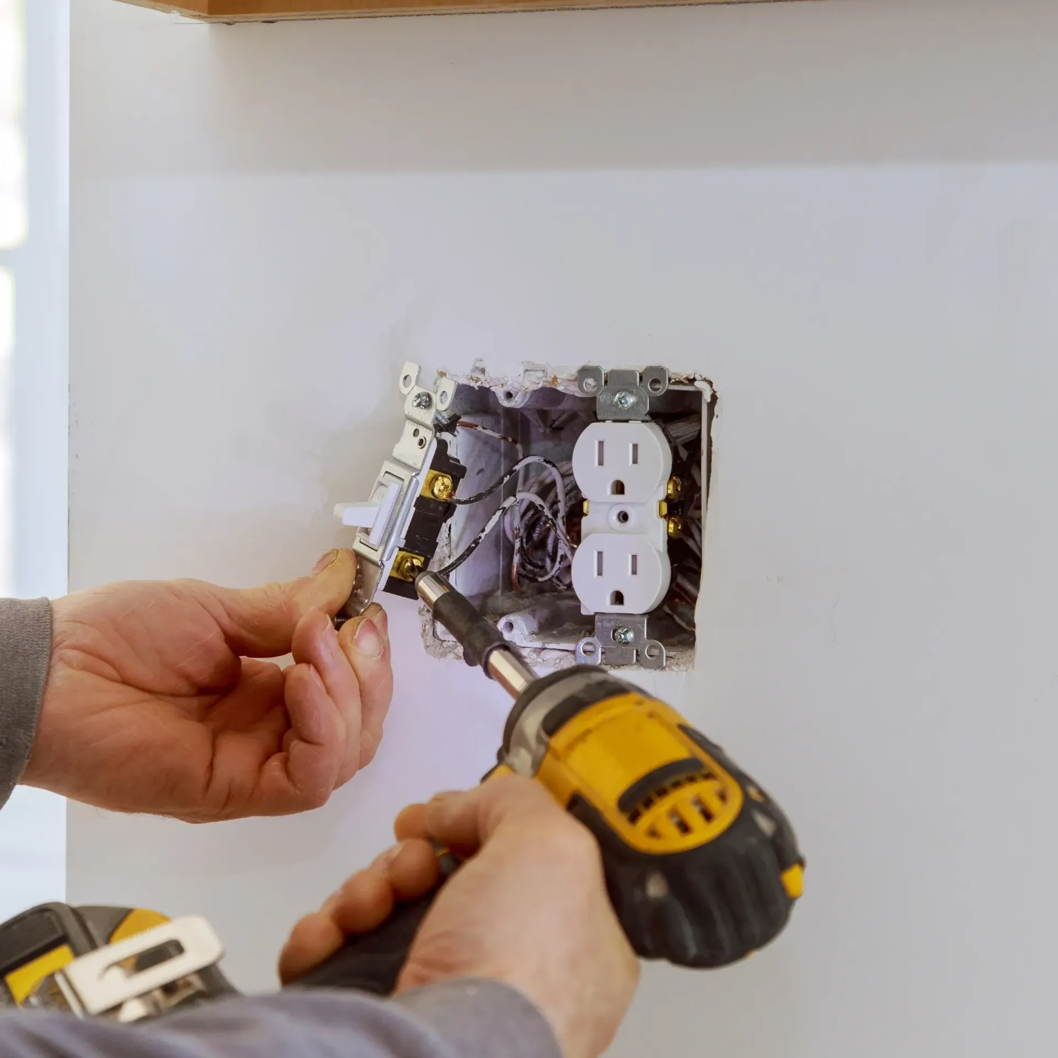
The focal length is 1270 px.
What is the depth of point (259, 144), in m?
0.50
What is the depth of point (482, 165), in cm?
48.4
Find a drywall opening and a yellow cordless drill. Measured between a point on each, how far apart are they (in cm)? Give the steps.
Drywall opening: pixel (527, 528), depth: about 53.8 cm
Yellow cordless drill: pixel (632, 807), depth: about 36.9 cm
Offset across the image: about 8.7 cm
Depth offset = 53.8 - 36.9 = 16.9 cm
Total distance = sqrt(offset across the image^2 + depth offset^2) = sqrt(8.7^2 + 16.9^2) = 19.0 cm
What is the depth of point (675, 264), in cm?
47.4
